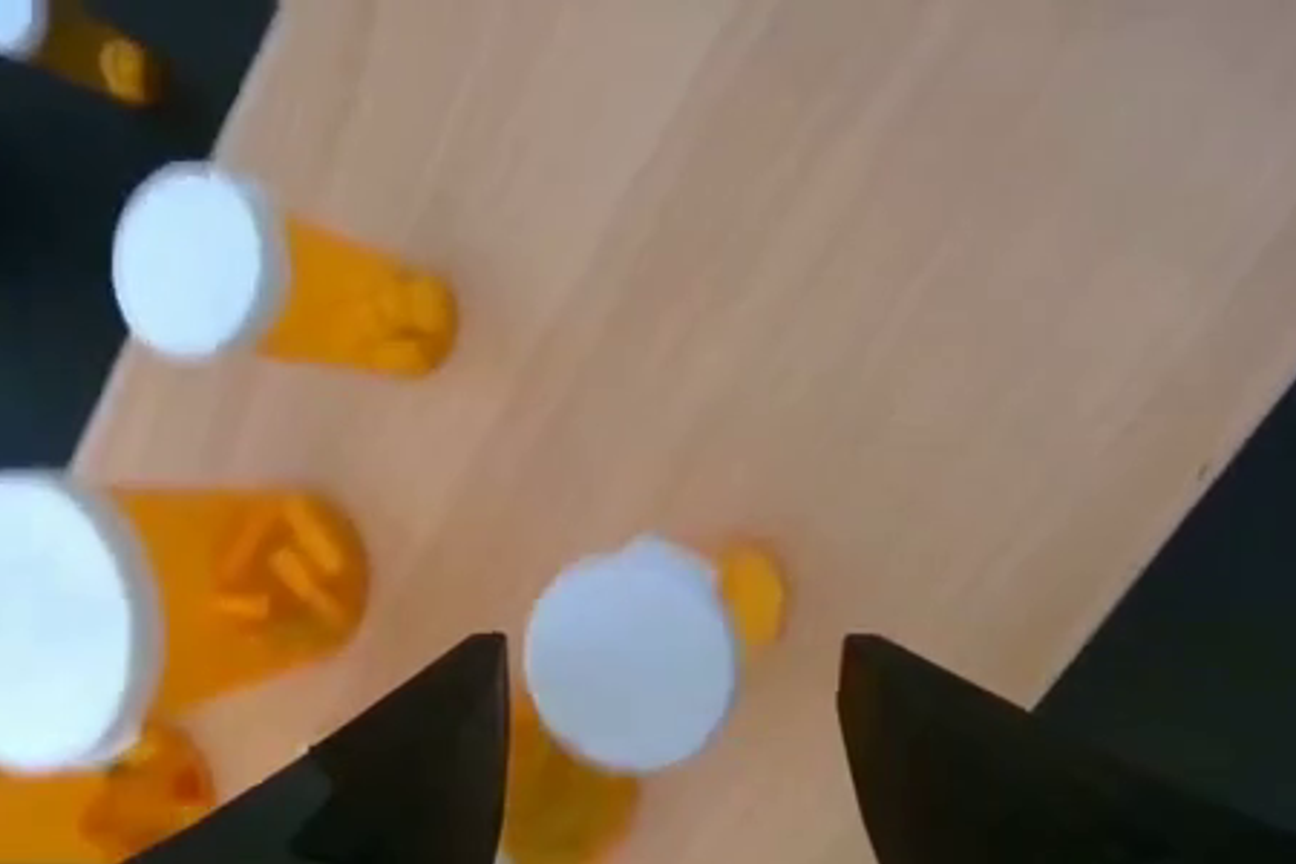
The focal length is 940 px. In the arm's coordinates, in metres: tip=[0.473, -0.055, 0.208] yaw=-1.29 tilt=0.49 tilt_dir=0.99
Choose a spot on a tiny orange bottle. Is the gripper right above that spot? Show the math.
Tiny orange bottle: at (629, 660)
Where the gripper would land: (678, 691)
Error right in the picture ≈ -0.005 m
Error up in the picture ≈ 0.004 m
Picture right, in the arm's axes = (cos(yaw), sin(yaw)) = (cos(-1.29), sin(-1.29)) = (0.277, -0.961)
Picture up, in the arm's axes = (-sin(yaw), cos(yaw)) = (0.961, 0.277)
Move = error right · picture right + error up · picture up = -0.005 · (0.277, -0.961) + 0.004 · (0.961, 0.277) = (0.002, 0.006) m
New position = tip + move = (0.473, -0.055) + (0.002, 0.006) = (0.475, -0.049) m
Distance to move = √(0.002² + 0.006²) = 0.006 m
Lined up (within 0.02 m)? 0.006 < 0.02, so yes
